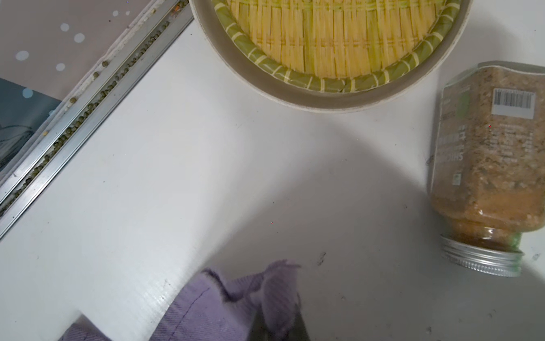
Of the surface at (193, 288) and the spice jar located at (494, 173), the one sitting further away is the surface at (193, 288).
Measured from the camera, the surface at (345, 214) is 8.0 inches away.
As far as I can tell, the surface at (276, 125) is 8.1 inches from the camera.
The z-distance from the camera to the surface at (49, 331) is 8.1 inches.
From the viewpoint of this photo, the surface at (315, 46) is 7.4 inches away.
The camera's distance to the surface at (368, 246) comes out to 8.0 inches.
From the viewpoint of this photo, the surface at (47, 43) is 8.2 inches away.
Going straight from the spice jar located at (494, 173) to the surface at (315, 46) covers 5.1 inches.
